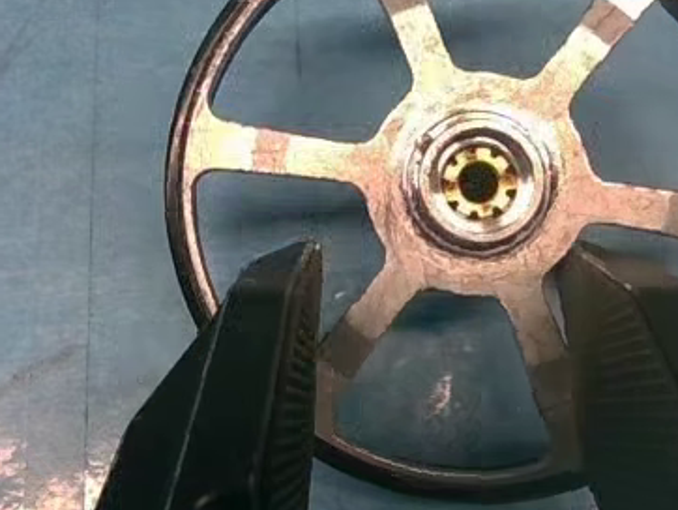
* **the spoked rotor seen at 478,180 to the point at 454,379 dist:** 1.8 in
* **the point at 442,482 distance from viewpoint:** 4.1 in
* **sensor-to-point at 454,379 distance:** 5.1 in
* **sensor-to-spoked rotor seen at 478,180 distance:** 3.8 in
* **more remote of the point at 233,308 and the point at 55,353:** the point at 55,353
